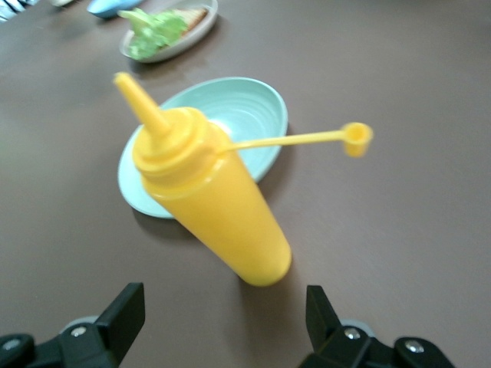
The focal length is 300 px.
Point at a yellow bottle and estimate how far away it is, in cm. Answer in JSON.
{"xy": [202, 182], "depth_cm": 12.3}
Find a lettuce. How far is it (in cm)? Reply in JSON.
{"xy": [157, 31], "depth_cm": 49.8}
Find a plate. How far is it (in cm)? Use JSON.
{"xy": [244, 106], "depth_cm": 35.5}
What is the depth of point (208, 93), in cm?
37.8
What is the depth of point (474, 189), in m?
0.217
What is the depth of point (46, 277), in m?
0.312
